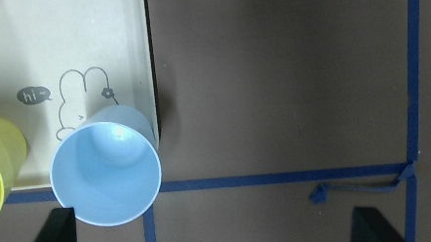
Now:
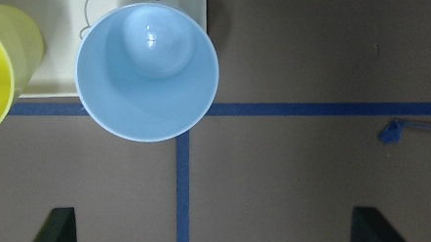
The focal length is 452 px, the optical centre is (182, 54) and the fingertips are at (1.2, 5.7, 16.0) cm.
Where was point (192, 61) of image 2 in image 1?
[148, 151]
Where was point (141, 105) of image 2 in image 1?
[108, 193]
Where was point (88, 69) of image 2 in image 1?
[62, 170]
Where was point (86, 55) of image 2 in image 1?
[59, 160]
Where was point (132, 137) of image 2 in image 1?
[101, 223]
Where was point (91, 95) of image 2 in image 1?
[66, 192]
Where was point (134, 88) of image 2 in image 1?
[102, 179]
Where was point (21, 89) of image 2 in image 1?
[11, 185]
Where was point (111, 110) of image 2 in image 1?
[83, 202]
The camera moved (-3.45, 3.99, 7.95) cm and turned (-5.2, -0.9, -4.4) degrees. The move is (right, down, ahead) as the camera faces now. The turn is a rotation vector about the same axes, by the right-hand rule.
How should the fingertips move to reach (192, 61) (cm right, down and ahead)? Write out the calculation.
Same point in image 1: (148, 151)
Lens distortion: small
With the camera's turn undone = (148, 151) rotated by (5.2, 0.9, 4.4) degrees = (150, 106)
Disparity in y = 106 − 61 = 45 px
Pixels from centre = 106 − 54 = 52 px
Depth = (focal length × move down − pixels from centre × move ahead) / disparity = (452 × 3.99 − 52 × 7.95) / 45 = (1803.48 − 413.4) / 45 = 1390.08 / 45 = 30.9 cm
Right of the camera = (x − centre x) × depth / focal length = (192 − 182) × 30.9 / 452 = 0.7 cm
Down from the camera = (y − centre y) × depth / focal length = (61 − 54) × 30.9 / 452 = 0.5 cm
Offset = (right, down, depth) − fingertips = (0.7, 0.5, 30.9) − (1.2, 5.7, 16.0) = (-0.5, -5.2, 14.9) cm
Between the fingers? no
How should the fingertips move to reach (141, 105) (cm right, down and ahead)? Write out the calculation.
Same point in image 1: (108, 193)
Lens distortion: small
With the camera's turn undone = (108, 193) rotated by (5.2, 0.9, 4.4) degrees = (108, 143)
Disparity in y = 143 − 105 = 38 px
Pixels from centre = 143 − 54 = 89 px
Depth = (focal length × move down − pixels from centre × move ahead) / disparity = (452 × 3.99 − 89 × 7.95) / 38 = (1803.48 − 707.55) / 38 = 1095.93 / 38 = 28.8 cm
Right of the camera = (x − centre x) × depth / focal length = (141 − 182) × 28.8 / 452 = -2.6 cm
Down from the camera = (y − centre y) × depth / focal length = (105 − 54) × 28.8 / 452 = 3.2 cm
Offset = (right, down, depth) − fingertips = (-2.6, 3.2, 28.8) − (1.2, 5.7, 16.0) = (-3.8, -2.5, 12.8) cm
Between the fingers? no
